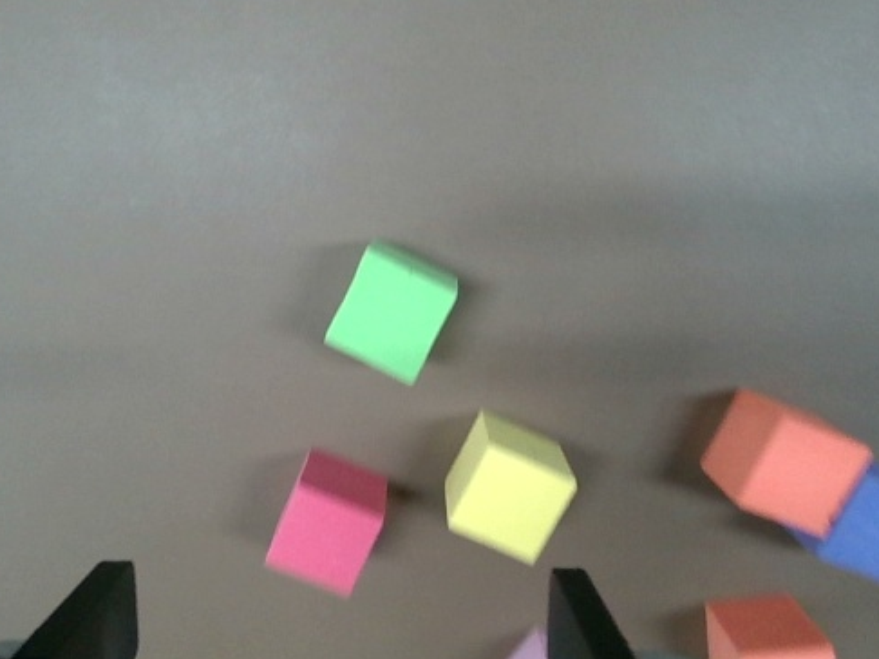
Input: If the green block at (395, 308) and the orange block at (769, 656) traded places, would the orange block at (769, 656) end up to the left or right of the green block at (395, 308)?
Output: left
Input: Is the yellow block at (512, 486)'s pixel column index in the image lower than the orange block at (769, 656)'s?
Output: yes
